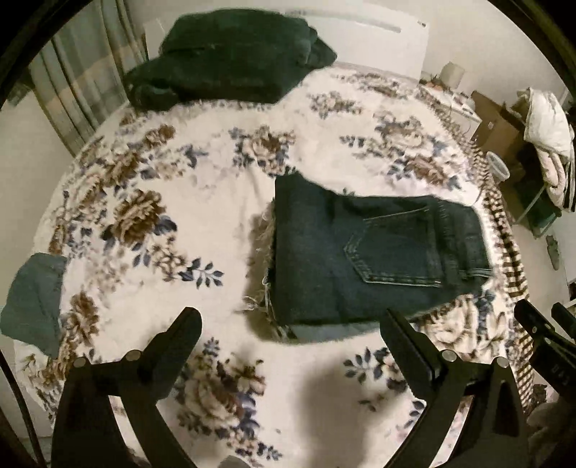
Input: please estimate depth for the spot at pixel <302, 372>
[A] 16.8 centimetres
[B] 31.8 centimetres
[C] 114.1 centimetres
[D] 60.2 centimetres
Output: B
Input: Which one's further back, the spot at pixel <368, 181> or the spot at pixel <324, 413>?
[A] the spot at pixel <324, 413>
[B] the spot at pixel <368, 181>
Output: B
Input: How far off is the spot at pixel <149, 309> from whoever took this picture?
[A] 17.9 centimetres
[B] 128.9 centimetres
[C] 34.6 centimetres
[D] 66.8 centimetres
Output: C
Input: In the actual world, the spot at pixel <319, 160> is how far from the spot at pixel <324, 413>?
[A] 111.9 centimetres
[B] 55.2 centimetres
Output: B
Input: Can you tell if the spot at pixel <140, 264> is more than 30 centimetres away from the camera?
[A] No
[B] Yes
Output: B
